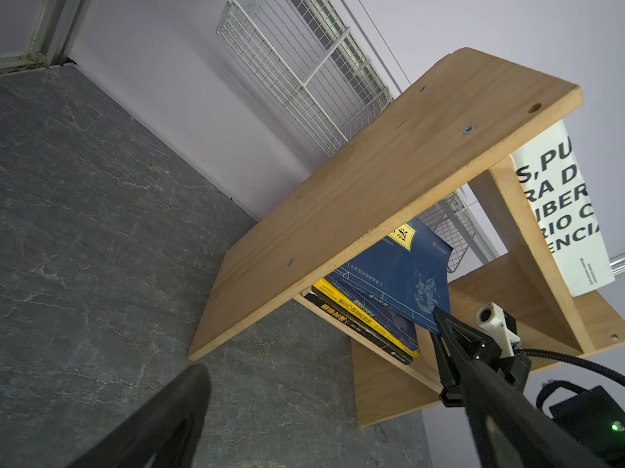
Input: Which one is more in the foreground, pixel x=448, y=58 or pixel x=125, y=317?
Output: The closer one is pixel x=448, y=58.
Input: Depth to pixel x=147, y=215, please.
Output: The camera is 44.9 cm from pixel x=147, y=215.
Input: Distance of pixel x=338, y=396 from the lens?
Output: That's 55.4 cm.
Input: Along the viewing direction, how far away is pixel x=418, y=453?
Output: Roughly 65.9 cm.
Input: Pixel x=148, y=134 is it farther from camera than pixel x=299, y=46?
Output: yes
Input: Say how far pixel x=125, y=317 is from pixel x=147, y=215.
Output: That's roughly 16.2 cm.
